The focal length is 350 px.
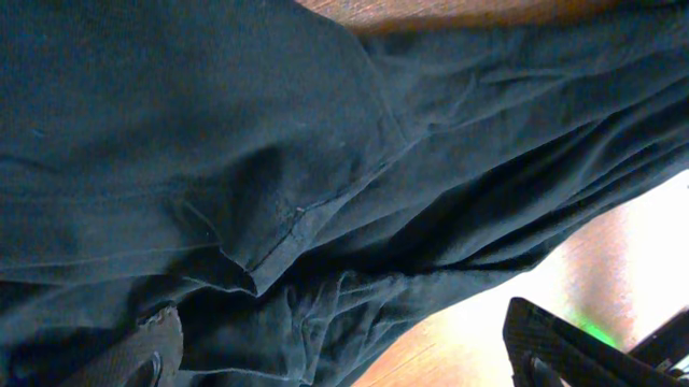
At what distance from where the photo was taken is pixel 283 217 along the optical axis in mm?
129

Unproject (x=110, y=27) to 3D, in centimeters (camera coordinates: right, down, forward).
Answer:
(-6.5, -4.6, 9.6)

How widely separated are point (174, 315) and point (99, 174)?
0.05 metres

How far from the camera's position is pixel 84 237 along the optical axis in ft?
0.37

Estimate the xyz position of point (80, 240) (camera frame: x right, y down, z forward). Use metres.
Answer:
(-0.087, 0.015, 0.113)

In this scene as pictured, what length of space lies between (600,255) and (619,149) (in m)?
0.12

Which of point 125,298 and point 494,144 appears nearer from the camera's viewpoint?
point 125,298

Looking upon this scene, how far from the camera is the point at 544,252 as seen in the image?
202 mm

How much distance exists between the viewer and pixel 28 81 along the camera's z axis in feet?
0.31

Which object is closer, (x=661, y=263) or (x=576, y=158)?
(x=576, y=158)

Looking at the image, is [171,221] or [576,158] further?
[576,158]

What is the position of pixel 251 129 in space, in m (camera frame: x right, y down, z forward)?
(-0.033, -0.023, 0.122)

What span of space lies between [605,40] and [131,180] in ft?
0.69

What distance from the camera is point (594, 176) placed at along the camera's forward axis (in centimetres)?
18.8

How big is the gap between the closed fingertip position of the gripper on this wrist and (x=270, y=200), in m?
0.05

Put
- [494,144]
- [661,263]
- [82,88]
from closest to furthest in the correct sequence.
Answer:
[82,88]
[494,144]
[661,263]

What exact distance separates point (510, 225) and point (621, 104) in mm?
86

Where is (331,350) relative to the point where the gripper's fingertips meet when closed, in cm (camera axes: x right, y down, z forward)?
(-0.7, 4.6, 8.3)

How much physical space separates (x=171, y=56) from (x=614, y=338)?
1.481 ft

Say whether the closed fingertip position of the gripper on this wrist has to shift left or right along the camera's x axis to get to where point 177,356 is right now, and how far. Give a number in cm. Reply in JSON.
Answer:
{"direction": "left", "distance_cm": 4.5}

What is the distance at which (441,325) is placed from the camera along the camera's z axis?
0.22 metres

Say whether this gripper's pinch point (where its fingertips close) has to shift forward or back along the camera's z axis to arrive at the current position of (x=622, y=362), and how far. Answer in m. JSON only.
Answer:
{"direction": "back", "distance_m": 0.035}

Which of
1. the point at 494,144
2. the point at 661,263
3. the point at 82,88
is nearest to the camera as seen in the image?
the point at 82,88

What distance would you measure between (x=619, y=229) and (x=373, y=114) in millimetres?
243

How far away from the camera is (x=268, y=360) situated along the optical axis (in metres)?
0.15

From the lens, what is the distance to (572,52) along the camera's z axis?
15.9 cm

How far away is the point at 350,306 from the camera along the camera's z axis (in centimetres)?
16.6
